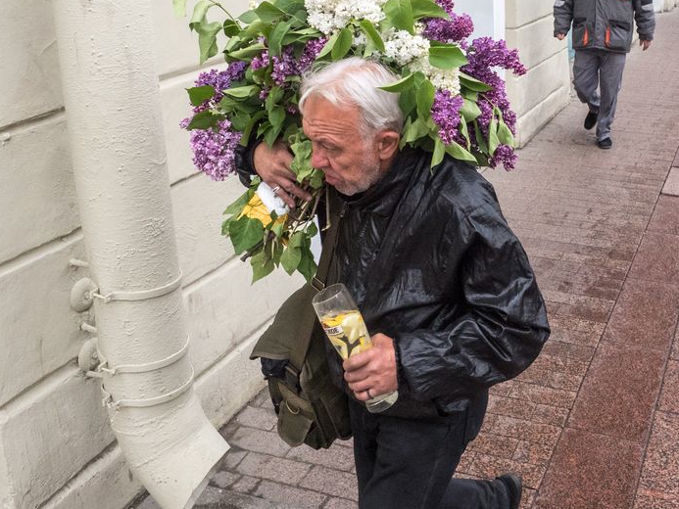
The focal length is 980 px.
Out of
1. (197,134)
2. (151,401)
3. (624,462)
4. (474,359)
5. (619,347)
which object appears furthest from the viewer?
(619,347)

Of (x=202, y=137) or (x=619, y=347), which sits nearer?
(x=202, y=137)

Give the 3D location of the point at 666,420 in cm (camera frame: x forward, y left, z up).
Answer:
(414, -140, -71)

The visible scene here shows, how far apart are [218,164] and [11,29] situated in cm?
83

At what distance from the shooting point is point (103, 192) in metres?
3.06

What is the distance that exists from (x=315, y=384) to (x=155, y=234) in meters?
0.83

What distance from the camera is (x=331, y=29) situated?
2.35 m

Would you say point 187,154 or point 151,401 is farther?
point 187,154

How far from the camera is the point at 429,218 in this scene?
234 centimetres

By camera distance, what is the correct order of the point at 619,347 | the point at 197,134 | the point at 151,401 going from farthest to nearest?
the point at 619,347 > the point at 151,401 > the point at 197,134

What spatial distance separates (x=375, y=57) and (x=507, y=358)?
0.78 m

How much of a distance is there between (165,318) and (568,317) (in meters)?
2.65

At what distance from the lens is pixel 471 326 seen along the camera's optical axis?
2309mm

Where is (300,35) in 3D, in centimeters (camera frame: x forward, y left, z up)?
(239, 10, 54)

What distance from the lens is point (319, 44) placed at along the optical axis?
2347 millimetres

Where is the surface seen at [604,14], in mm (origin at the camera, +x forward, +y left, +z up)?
(8603, -2362, 2148)

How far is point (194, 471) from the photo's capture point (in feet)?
10.8

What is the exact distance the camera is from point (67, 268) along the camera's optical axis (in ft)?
10.8

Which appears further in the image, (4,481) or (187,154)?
(187,154)

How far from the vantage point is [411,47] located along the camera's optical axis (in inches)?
89.1

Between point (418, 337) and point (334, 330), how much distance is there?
213 millimetres

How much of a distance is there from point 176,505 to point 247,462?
2.50 ft

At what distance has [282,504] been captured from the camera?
3.55 metres
